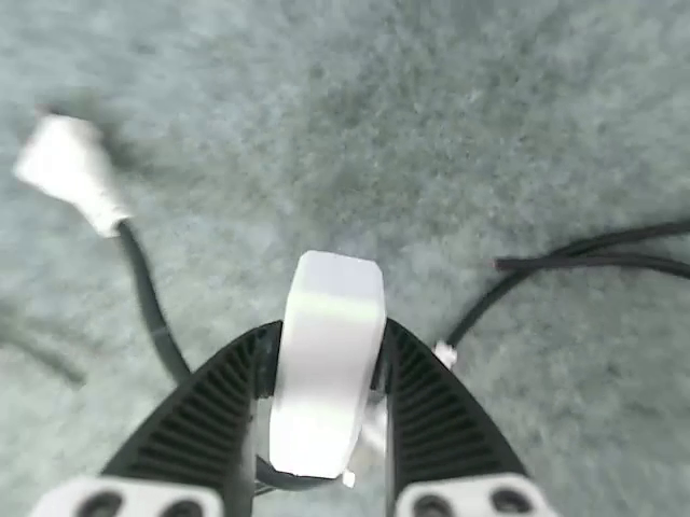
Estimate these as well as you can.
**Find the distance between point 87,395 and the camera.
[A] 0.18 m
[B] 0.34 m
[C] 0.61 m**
A

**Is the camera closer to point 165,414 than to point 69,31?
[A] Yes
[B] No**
A

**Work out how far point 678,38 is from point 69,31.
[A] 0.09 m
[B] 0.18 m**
B

